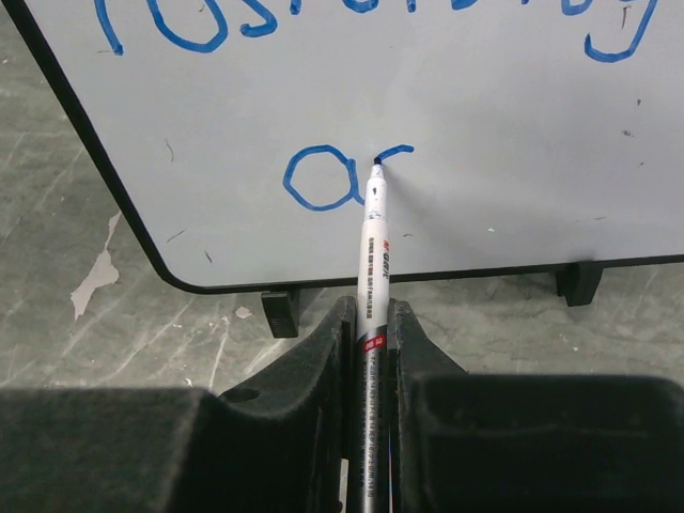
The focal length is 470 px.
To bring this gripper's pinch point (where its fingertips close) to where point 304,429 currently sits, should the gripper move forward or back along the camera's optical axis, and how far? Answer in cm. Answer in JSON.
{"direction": "back", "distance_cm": 8.2}

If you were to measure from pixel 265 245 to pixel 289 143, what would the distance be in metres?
0.06

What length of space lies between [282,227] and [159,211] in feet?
0.17

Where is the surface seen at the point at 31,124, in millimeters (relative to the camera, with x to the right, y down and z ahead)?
(-174, -75, 280)

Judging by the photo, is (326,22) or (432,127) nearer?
(326,22)

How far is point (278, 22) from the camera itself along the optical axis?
147 mm

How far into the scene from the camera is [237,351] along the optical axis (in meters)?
0.26

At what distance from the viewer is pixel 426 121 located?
170 millimetres

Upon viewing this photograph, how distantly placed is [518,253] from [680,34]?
0.11 m

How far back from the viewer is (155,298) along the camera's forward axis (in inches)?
10.49

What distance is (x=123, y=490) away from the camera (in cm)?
3.3

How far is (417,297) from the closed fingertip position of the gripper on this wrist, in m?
0.12

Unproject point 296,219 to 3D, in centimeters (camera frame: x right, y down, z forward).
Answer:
(-1.9, -1.6, 20.9)

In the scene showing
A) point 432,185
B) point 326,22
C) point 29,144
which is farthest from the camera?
point 29,144

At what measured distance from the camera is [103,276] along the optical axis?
269 mm

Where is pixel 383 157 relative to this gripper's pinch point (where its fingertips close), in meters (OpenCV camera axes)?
(0.005, -0.057, 0.034)

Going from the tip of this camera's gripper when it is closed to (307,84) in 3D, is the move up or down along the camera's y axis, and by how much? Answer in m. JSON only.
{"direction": "up", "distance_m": 0.077}

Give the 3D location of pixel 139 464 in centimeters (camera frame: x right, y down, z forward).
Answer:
(-1.4, 1.5, 3.4)

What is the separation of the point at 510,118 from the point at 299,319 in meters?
0.15

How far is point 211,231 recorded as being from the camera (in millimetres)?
215

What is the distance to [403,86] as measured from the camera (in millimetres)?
160

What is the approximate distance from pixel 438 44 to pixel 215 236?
12.7 centimetres

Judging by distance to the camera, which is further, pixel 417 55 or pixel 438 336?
pixel 438 336

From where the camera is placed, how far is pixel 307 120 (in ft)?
0.56

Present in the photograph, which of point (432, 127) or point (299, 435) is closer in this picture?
point (299, 435)

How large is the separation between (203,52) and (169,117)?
29 millimetres

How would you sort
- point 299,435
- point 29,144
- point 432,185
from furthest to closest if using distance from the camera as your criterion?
1. point 29,144
2. point 432,185
3. point 299,435
